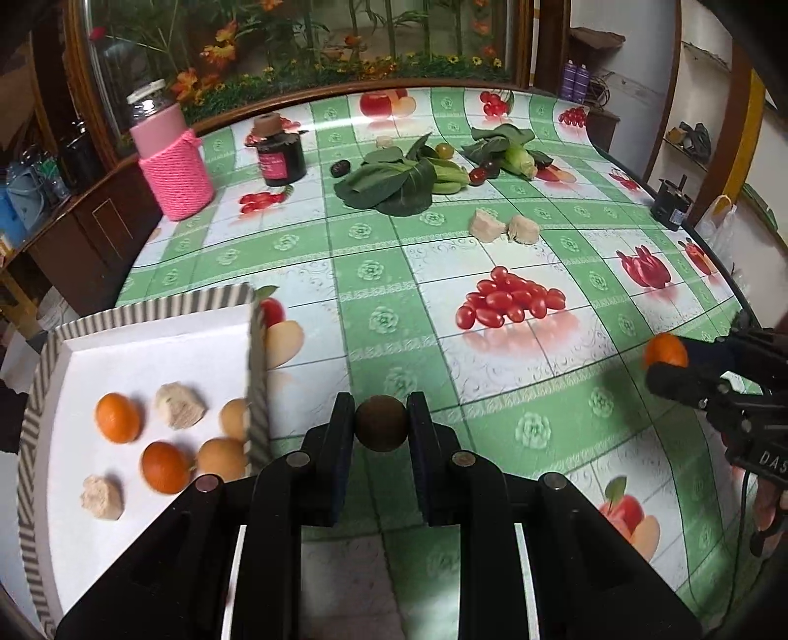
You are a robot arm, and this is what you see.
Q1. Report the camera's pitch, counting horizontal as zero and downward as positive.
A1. 53 degrees

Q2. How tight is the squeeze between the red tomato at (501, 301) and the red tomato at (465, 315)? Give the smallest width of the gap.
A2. 14mm

